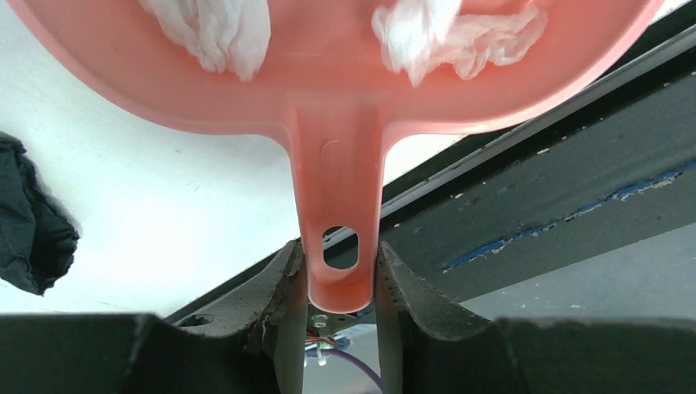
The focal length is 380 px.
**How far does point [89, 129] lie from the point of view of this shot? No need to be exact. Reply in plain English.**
Looking through the camera, point [89, 129] is about 6 inches away.

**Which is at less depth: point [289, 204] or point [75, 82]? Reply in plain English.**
For point [289, 204] versus point [75, 82], closer to the camera is point [75, 82].

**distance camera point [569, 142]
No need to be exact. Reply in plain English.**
In camera coordinates, point [569, 142] has a depth of 7 inches.

